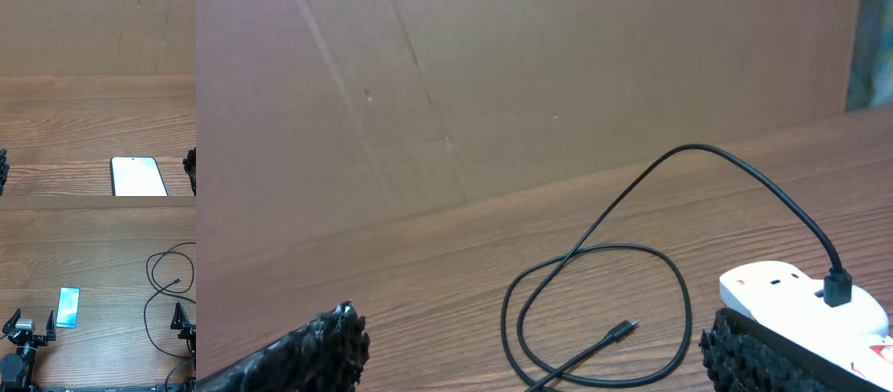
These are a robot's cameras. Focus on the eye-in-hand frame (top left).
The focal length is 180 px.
the phone seen at x=136, y=175 forward offset from fingertips along the tool axis: 4.8 in
hand-cam up/down offset from the gripper axis to the phone seen at x=136, y=175: Down: 6.1 in
